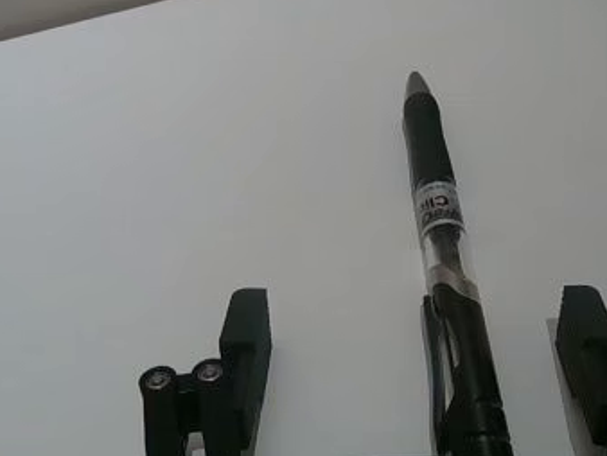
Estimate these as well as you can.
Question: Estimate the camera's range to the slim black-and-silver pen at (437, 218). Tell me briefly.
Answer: Maybe 0.190 metres.

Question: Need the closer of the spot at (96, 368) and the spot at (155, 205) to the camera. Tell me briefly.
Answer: That would be the spot at (96, 368).

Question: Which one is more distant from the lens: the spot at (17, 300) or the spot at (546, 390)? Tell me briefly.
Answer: It's the spot at (17, 300).

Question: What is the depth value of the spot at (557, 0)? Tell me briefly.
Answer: Estimated at 0.273 metres.

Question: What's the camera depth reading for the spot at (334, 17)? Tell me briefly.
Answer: Estimated at 0.276 metres.

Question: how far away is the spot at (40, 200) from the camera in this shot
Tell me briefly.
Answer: It's about 0.222 metres away.

